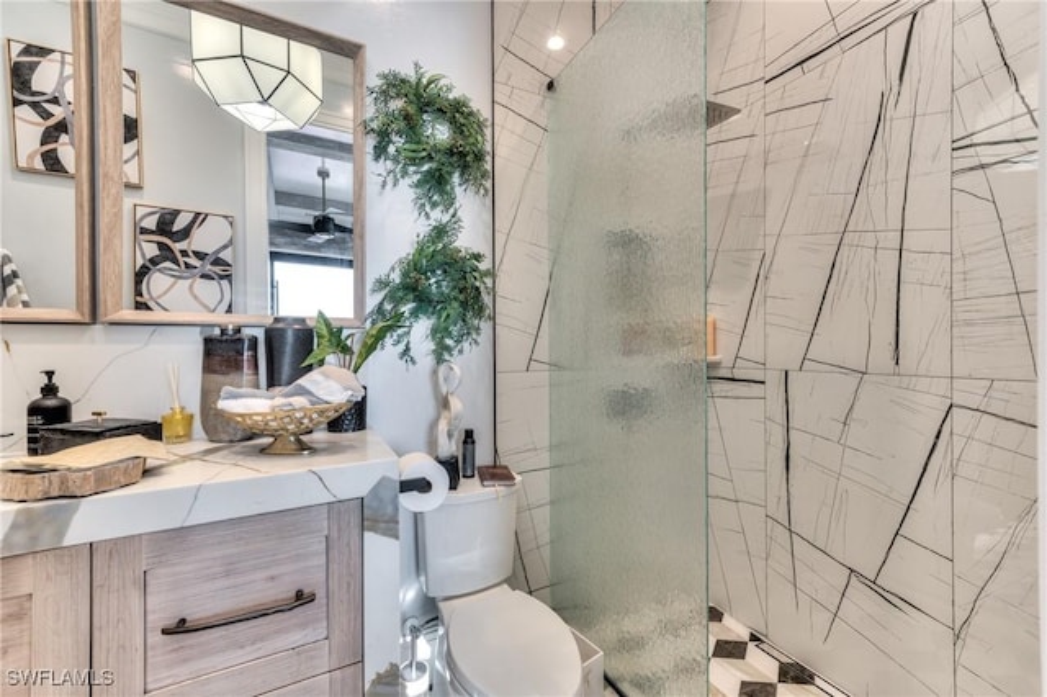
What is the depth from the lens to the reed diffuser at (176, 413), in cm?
118.9
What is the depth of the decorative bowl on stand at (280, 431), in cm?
101.7
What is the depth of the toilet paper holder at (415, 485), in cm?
121.3
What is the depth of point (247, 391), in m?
1.018
